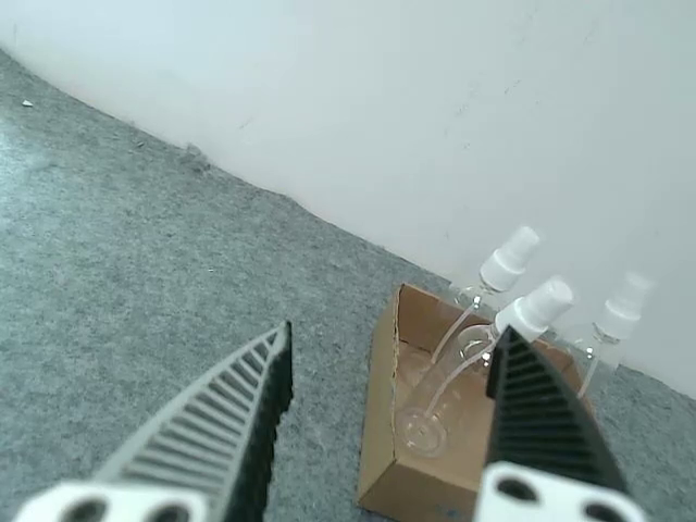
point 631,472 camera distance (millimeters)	399
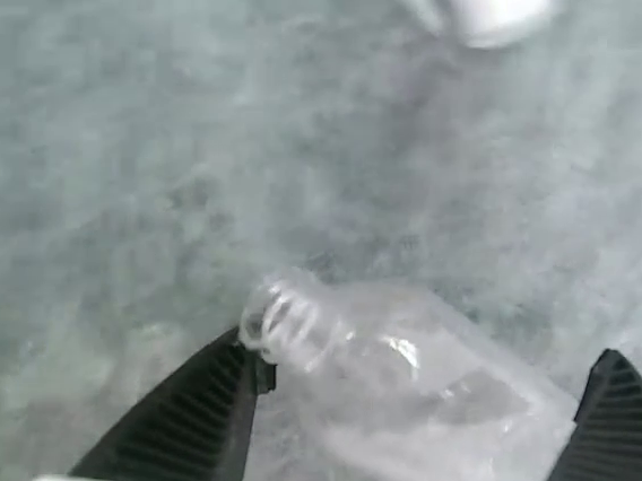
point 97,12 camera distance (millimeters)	95
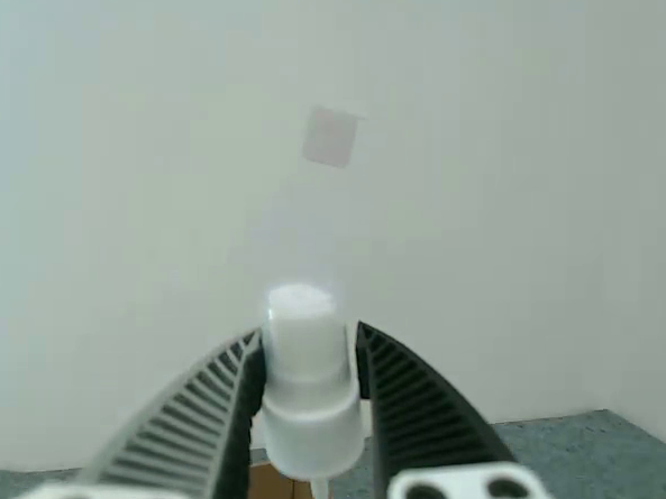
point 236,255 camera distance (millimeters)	527
